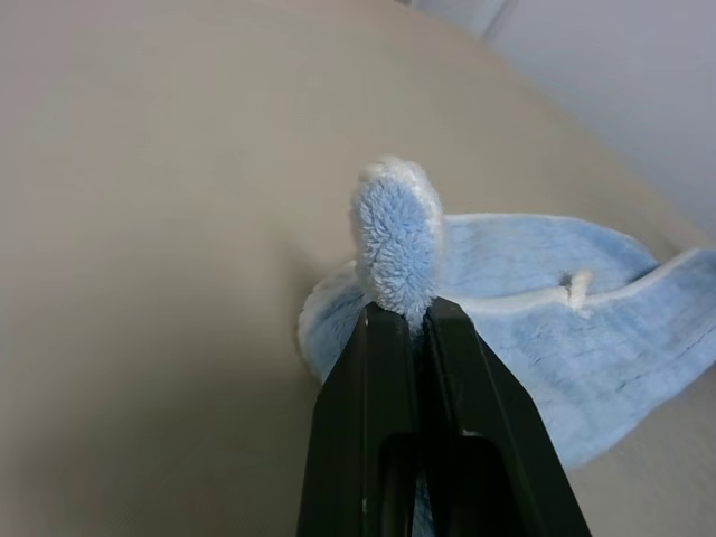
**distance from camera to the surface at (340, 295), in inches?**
The surface at (340, 295) sits about 5.1 in away.

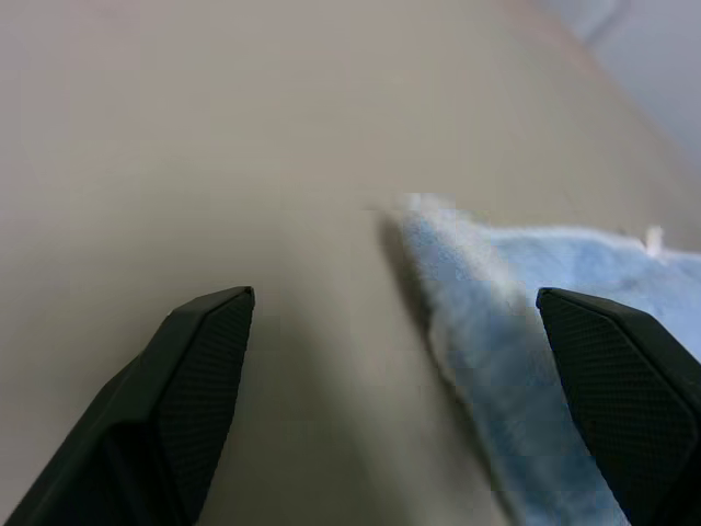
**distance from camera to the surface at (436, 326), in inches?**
The surface at (436, 326) sits about 4.8 in away.

